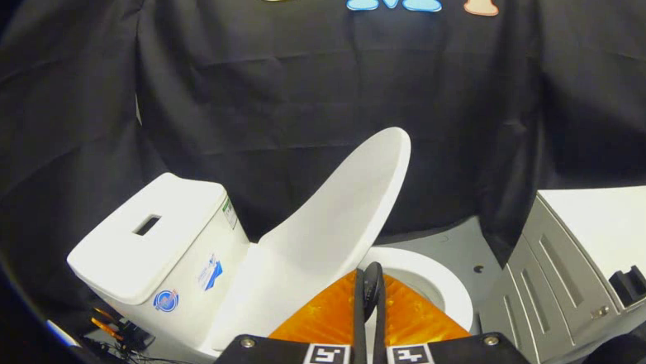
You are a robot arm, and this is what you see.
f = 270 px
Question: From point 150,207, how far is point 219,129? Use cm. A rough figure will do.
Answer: Straight line: 72 cm.

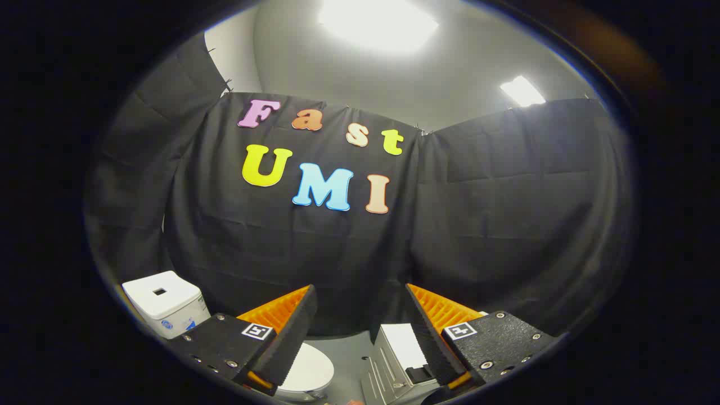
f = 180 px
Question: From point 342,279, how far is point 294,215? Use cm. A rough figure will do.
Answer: Straight line: 57 cm.

